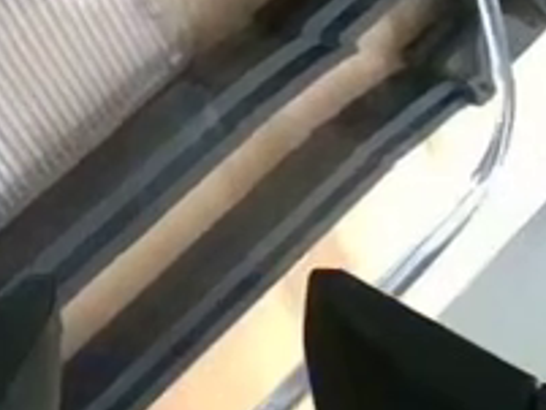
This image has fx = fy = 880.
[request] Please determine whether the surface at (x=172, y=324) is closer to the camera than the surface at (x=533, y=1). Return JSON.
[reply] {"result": false}
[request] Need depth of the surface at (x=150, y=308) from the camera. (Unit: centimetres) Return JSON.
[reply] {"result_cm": 27.4}
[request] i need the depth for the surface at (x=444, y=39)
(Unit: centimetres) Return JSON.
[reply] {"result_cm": 31.6}
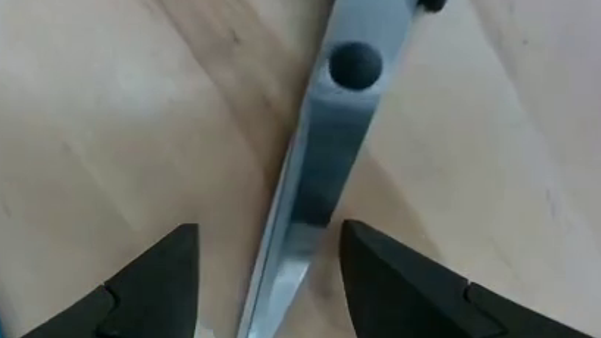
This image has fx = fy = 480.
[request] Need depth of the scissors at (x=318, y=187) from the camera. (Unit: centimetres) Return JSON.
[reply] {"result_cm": 10.5}
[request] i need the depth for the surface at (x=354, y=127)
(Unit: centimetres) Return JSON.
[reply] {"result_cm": 10.1}
